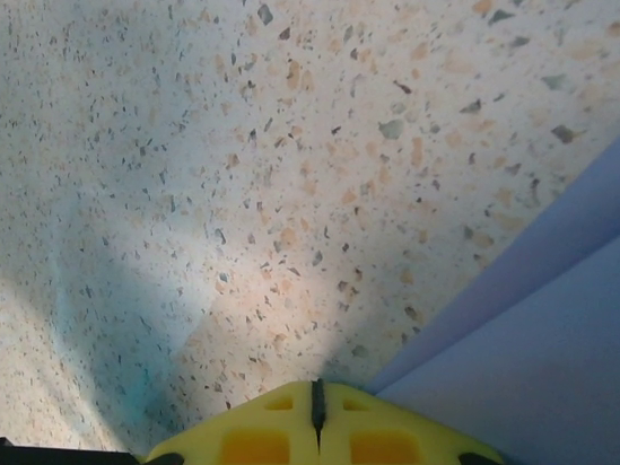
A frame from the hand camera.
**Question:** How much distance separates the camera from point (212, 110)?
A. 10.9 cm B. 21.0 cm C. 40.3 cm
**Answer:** A

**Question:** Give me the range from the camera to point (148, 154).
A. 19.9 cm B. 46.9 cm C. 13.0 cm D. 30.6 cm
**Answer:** C

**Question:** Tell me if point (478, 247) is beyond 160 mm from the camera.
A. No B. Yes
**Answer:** A

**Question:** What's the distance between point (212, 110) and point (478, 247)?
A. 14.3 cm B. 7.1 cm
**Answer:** B

